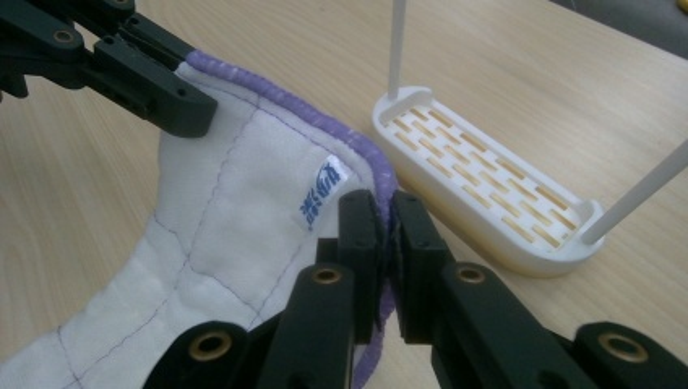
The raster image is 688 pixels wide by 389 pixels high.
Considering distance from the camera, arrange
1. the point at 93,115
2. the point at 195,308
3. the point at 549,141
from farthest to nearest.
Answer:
the point at 93,115, the point at 549,141, the point at 195,308

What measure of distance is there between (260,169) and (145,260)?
139mm

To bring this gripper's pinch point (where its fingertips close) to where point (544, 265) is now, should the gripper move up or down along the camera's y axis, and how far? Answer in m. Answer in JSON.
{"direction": "down", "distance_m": 0.032}

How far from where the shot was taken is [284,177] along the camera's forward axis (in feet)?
0.380

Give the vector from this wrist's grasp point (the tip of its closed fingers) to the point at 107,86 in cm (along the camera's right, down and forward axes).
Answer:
(-8.9, -4.3, 0.7)

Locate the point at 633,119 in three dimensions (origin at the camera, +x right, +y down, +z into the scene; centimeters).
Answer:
(23.3, -6.0, 28.0)

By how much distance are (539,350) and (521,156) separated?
0.240m

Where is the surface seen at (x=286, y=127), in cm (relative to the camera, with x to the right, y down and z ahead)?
(-1.8, -2.1, 11.2)

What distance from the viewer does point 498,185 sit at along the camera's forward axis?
231mm

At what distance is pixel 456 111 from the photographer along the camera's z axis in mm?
288

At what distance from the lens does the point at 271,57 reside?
334mm

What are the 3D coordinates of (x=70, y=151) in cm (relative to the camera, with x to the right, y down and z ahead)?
(-21.2, -3.3, 27.1)

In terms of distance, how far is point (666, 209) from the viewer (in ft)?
0.763

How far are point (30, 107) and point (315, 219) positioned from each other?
0.332 meters

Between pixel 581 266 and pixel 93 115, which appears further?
pixel 93 115

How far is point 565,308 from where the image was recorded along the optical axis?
0.647 ft

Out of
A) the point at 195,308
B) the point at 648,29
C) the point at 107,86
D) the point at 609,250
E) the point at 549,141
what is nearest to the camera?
the point at 107,86

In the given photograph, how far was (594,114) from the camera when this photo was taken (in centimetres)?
28.4

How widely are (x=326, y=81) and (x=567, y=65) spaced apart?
22.0 centimetres

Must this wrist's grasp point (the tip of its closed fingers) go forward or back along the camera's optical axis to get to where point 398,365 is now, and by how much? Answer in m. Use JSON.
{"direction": "forward", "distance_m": 0.070}

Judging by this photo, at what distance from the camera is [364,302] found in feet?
0.247

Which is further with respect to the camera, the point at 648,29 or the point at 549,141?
the point at 648,29

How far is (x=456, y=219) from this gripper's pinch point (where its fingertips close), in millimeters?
128

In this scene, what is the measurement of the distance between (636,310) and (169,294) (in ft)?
0.869

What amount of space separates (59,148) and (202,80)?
22.5 cm

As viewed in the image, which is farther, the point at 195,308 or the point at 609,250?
the point at 609,250

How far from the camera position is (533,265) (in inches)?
7.66
